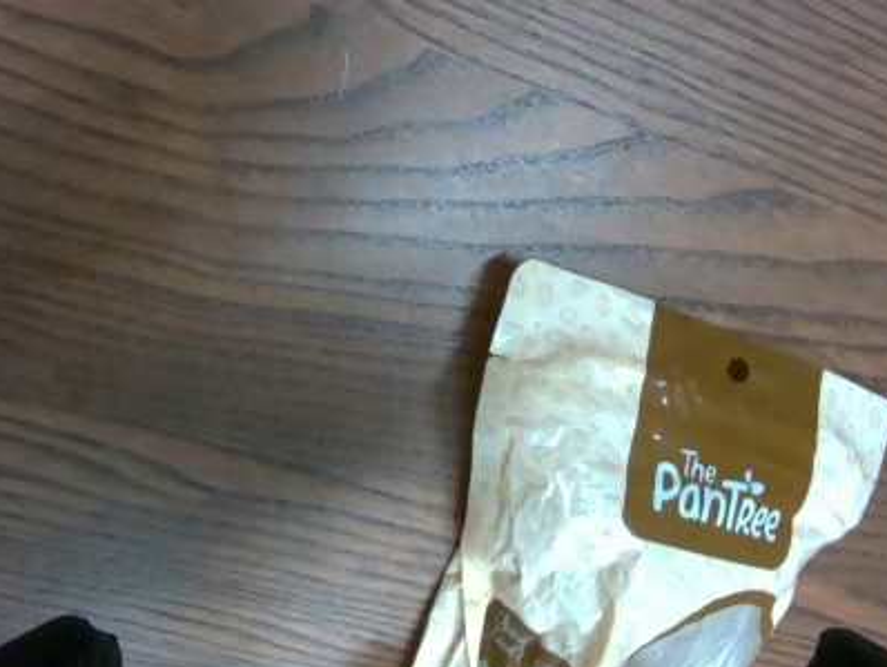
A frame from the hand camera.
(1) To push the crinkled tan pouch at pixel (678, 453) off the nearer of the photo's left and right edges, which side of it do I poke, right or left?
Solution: Left.
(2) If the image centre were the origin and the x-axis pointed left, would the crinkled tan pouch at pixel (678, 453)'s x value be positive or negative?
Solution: Negative.
